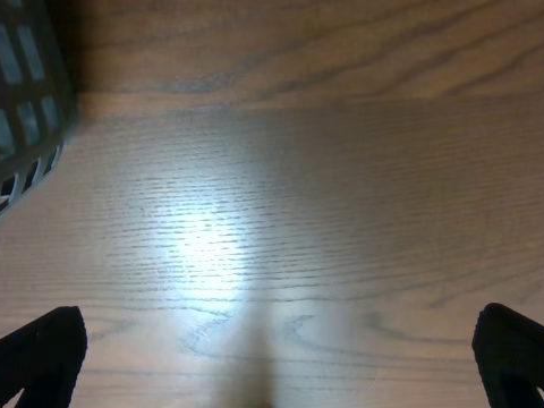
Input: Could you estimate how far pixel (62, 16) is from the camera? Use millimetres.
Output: 235
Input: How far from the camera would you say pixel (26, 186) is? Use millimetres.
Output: 193
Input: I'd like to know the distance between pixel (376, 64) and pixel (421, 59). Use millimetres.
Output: 29
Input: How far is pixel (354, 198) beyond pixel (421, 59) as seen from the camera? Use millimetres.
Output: 43
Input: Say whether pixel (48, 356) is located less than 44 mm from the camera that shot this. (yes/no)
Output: no
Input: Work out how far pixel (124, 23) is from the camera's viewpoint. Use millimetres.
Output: 234
